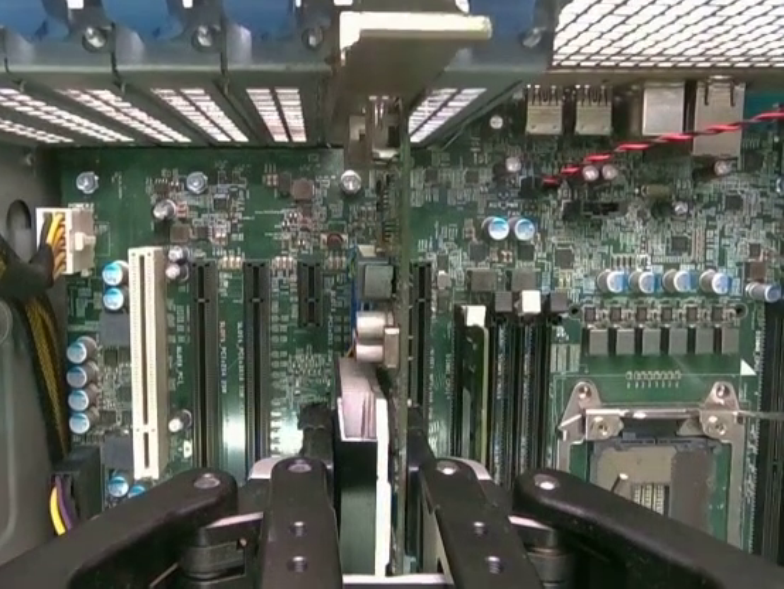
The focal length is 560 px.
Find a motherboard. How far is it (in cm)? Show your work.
Position in the image: (590, 292)
Opposite edges: (68, 284), (764, 330)
Span in the image = √((764 − 68)² + (330 − 284)²) = 698 px
Real span ≈ 27.3 cm
Distance from the camera = focal length × real span ÷ span in the image = 560 × 27.3 ÷ 698 = 21.9 cm
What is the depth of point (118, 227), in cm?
21.2
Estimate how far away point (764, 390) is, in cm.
21.9
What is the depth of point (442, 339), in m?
0.217
